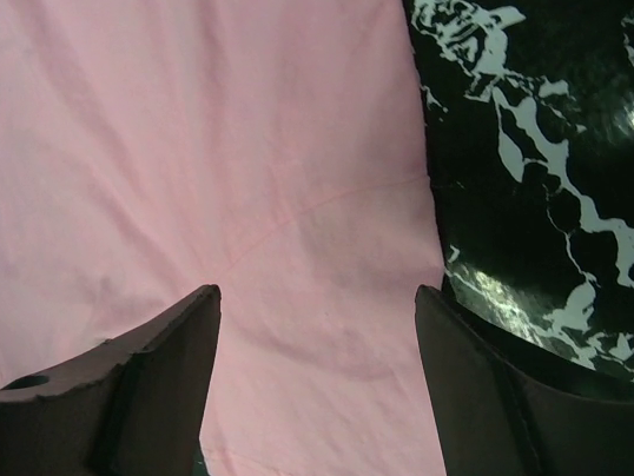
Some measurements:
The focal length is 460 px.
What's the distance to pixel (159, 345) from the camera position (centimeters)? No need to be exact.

~10 cm

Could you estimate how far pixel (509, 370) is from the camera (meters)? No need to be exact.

~0.08 m

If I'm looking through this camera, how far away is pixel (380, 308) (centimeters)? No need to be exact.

~19 cm

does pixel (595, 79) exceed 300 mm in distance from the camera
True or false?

False

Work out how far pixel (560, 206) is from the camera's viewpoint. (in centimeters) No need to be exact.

~14 cm

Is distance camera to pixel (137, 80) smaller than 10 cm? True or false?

False

